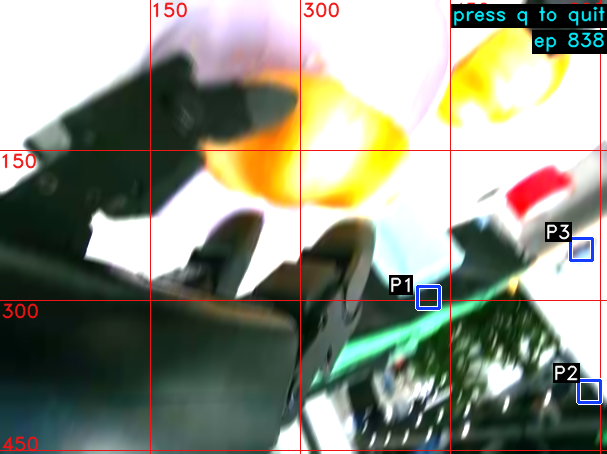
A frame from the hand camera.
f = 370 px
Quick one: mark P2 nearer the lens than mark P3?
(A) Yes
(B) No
(B)
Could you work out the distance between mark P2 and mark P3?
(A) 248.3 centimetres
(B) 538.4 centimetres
(A)
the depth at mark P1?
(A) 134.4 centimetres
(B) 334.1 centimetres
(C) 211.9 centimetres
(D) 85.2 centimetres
(D)
